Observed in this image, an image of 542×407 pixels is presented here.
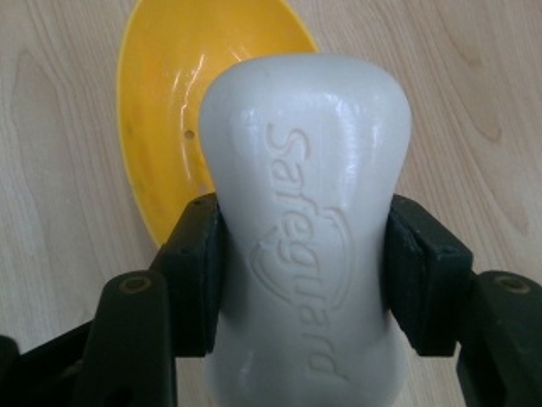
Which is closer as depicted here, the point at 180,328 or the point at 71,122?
the point at 180,328

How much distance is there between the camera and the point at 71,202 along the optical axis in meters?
0.17

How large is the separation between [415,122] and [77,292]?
0.19m

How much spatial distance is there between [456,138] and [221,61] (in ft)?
0.41

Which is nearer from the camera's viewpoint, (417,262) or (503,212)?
(417,262)

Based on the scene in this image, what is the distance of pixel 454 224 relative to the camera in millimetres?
187

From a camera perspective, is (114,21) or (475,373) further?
(114,21)

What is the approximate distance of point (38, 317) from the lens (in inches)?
6.64

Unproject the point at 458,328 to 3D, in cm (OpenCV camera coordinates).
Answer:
(3.7, 2.4, 7.2)

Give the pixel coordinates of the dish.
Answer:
(175,94)

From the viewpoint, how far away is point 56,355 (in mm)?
63

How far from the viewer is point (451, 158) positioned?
19.0cm

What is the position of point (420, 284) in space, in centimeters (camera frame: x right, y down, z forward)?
(2.9, 1.6, 7.1)

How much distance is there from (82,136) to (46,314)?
0.279 ft

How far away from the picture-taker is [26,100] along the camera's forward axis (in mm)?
176

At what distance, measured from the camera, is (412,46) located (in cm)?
19.3

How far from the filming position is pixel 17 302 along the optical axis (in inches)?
6.63

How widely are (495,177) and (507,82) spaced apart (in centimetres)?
5.2
